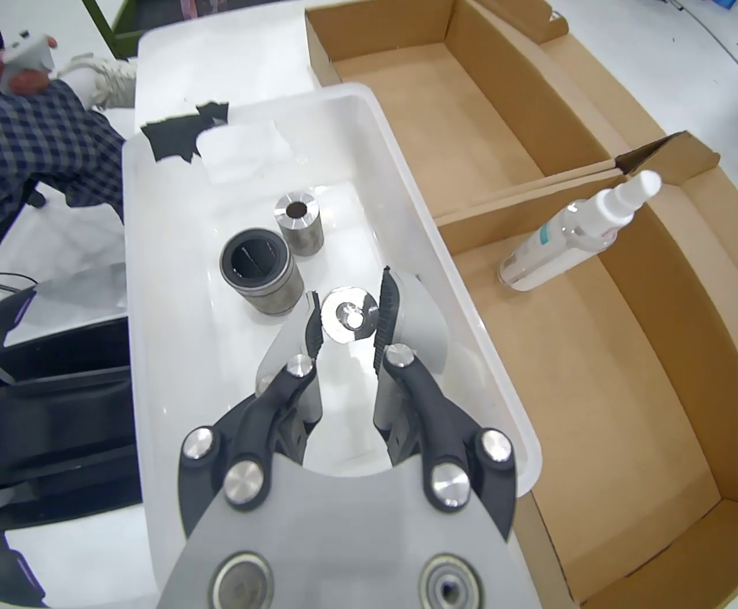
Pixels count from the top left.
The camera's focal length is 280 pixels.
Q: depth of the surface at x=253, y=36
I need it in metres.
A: 0.393 metres.
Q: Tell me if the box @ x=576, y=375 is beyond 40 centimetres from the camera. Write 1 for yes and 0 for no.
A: 0
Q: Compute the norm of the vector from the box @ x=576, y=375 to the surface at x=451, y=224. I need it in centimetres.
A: 18.1 centimetres.
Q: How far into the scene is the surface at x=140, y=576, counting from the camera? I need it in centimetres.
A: 36.6 centimetres.
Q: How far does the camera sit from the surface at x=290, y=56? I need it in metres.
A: 0.377 metres.
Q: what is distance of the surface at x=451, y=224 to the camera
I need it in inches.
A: 8.4 inches.
